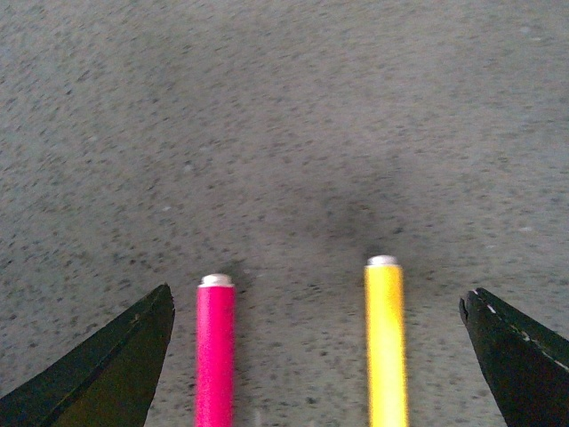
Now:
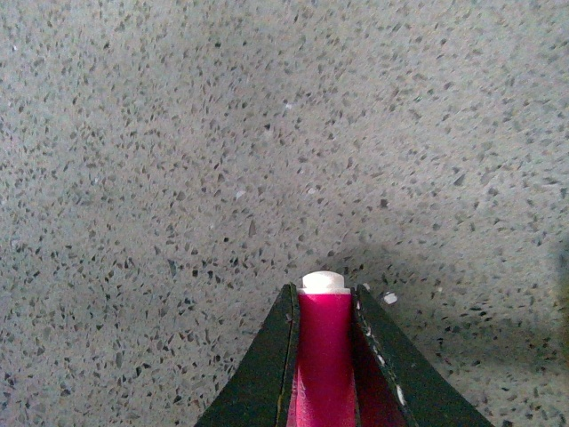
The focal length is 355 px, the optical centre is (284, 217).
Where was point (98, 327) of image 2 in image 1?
[57, 299]
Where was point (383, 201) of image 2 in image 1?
[260, 218]
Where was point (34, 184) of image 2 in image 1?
[6, 195]
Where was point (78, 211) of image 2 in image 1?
[43, 216]
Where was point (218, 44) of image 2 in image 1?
[155, 102]
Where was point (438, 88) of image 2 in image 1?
[300, 146]
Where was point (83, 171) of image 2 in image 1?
[47, 187]
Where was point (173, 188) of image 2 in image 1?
[117, 203]
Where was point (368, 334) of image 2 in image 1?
on the gripper
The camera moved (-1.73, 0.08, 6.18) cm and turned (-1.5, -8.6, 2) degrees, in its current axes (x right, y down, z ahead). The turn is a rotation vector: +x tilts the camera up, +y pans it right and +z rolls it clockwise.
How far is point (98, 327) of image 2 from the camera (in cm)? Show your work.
Match in image 1: (57, 299)
Lens distortion: small
Corrected for the turn = (57, 299) rotated by (1.5, 8.6, -2) degrees = (129, 290)
Shift in y = 290 - 327 = -37 px
Pixels from centre = 290 - 217 = 73 px
Depth = (focal length * move down - pixels from centre * move ahead) / shift = (355 * 0.08 - 73 * 6.18) / (-37) = (28.4 - 451.14) / (-37) = -422.74 / (-37) = 11.4 cm
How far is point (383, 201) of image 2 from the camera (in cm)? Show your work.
Match in image 1: (260, 218)
Lens distortion: small
Corrected for the turn = (260, 218) rotated by (1.5, 8.6, -2) degrees = (313, 209)
Shift in x = 313 - 383 = -70 px
Pixels from centre = 313 - 284 = 29 px
Depth = (focal length * move right - pixels from centre * move ahead) / shift = (355 * (-1.73) - 29 * 6.18) / (-70) = (-614.15 - 179.22) / (-70) = -793.37 / (-70) = 11.3 cm
